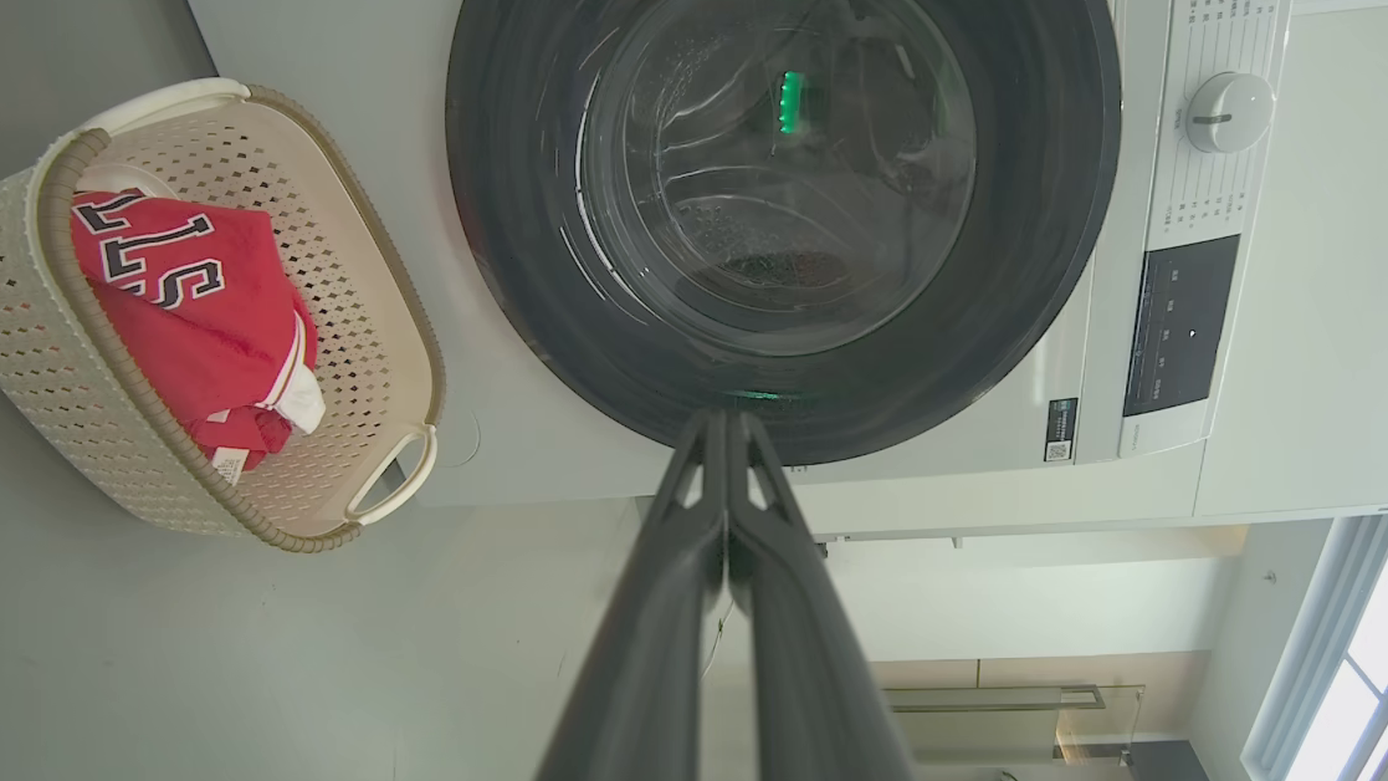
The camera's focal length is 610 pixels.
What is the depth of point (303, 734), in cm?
49.1
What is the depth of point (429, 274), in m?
0.487
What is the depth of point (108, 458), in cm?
30.7
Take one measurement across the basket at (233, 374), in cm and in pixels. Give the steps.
Physical size: about 24.3 cm
Edge pixels: (77, 131), (342, 544)
Size in the image = sqrt((342 - 77)^2 + (544 - 131)^2) = 491 px
